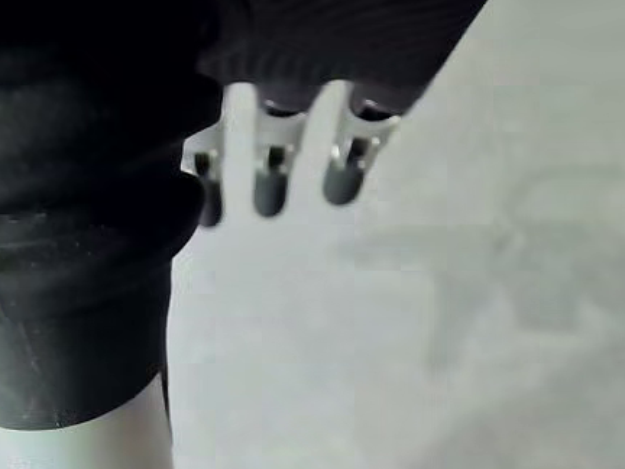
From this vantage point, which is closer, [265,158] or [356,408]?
[265,158]

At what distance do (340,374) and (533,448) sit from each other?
186 mm

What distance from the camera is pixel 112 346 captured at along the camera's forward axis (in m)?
0.06

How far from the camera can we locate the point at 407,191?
1.430 feet

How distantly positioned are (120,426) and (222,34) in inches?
2.69

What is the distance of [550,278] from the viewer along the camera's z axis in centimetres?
46.6

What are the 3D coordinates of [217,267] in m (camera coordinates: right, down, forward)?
(-0.075, 0.026, 0.340)

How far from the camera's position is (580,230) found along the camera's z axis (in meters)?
0.50

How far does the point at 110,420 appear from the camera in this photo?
7.0 cm

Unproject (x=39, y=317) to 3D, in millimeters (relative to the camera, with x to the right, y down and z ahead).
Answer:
(-37, 11, 55)

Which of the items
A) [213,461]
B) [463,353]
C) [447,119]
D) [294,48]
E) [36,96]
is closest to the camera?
[36,96]

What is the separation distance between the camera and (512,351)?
1.380ft

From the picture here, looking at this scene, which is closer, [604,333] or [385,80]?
[385,80]

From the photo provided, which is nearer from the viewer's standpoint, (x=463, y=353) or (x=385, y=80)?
(x=385, y=80)

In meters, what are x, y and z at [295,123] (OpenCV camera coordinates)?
(-0.006, -0.040, 0.162)

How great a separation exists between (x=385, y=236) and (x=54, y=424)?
36.2cm

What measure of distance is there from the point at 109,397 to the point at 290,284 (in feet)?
0.96

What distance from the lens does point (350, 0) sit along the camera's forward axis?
79 mm

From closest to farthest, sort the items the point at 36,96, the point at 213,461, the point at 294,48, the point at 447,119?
the point at 36,96 → the point at 294,48 → the point at 213,461 → the point at 447,119

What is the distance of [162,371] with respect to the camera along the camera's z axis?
0.287 feet

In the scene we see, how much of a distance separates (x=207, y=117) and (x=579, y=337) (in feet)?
1.60

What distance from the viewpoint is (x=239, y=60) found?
8.8cm

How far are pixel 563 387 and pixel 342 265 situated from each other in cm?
23.6
